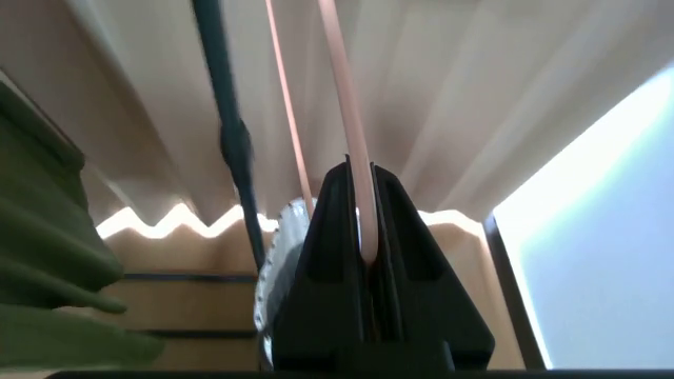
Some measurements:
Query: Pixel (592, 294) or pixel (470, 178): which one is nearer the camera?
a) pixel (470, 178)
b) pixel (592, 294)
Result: b
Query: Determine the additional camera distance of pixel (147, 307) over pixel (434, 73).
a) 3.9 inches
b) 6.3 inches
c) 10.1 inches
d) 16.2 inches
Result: c
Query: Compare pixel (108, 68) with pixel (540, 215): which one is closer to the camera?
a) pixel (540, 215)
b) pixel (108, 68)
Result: b
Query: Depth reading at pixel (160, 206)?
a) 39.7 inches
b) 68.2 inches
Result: a
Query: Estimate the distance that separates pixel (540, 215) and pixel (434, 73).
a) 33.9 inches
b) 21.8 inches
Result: b
